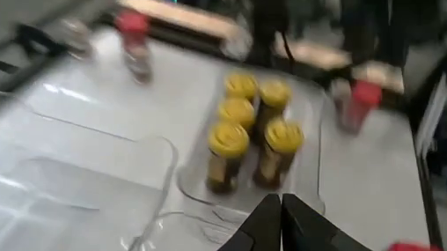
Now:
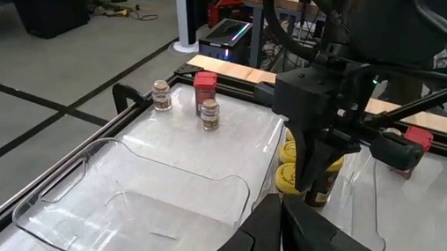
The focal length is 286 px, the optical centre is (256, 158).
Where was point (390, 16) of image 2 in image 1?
moved
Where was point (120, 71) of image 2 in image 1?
[48, 14]
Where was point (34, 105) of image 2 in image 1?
out of view
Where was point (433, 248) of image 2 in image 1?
[373, 207]
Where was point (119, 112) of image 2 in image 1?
[26, 60]
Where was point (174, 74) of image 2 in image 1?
[96, 15]
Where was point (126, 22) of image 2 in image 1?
out of view
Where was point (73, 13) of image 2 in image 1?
out of view
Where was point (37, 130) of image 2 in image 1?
out of view
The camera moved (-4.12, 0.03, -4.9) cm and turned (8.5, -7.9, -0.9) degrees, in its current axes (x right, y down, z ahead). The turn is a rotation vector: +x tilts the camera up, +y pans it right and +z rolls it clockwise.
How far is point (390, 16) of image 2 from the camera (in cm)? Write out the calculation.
In image 1: it moved, so can't triangulate
Depth by eye ≈ 18.2 cm
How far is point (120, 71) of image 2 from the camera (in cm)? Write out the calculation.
In image 1: (48, 14)
Lens distortion: small
With the camera's turn undone = (48, 14) rotated by (-8.5, 7.9, 0.9) degrees = (114, 70)
Shift in x = 114 - 120 = -6 px, too small to triangulate
Depth by eye ≈ 260.9 cm
